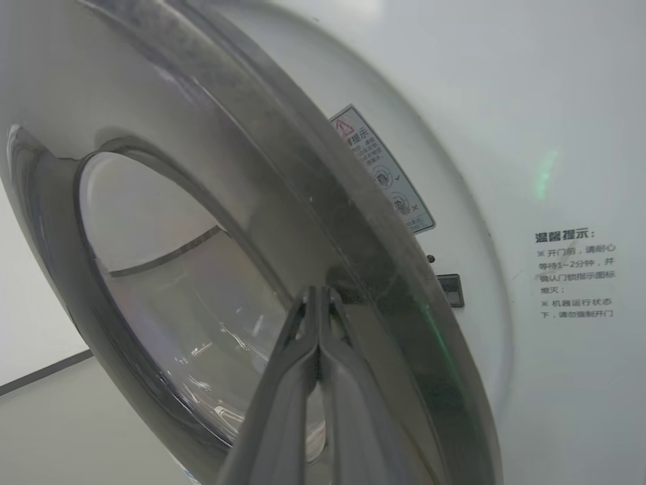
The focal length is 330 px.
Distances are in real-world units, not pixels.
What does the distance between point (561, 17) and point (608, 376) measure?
0.487 ft

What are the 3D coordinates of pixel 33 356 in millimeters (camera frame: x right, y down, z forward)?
(-1270, 499, 1334)

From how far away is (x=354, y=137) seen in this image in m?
0.17

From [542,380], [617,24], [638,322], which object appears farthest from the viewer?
[542,380]

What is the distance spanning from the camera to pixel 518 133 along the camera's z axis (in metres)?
0.13

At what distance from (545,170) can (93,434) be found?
126.6 centimetres

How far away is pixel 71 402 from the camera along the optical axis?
1.11m

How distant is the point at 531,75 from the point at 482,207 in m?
0.05

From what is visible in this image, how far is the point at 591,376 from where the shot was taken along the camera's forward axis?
0.15 metres

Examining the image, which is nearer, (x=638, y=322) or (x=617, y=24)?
(x=617, y=24)

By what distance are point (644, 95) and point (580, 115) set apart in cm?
1.9

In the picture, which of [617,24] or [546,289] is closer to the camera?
[617,24]

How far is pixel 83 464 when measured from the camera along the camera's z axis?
0.82 m

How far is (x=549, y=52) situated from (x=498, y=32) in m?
0.02

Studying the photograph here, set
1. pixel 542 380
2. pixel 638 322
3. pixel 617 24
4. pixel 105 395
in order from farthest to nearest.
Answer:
pixel 105 395 → pixel 542 380 → pixel 638 322 → pixel 617 24

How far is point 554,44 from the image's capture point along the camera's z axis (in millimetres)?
114

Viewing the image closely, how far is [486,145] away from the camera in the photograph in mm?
136

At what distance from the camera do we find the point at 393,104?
0.491 ft

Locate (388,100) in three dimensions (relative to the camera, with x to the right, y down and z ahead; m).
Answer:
(0.030, -0.064, 0.150)

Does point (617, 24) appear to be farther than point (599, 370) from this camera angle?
No

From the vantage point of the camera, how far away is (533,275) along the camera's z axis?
146 millimetres

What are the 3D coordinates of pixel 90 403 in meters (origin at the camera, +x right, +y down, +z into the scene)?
(-0.808, 0.560, 1.074)

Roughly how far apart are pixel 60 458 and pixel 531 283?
1261mm
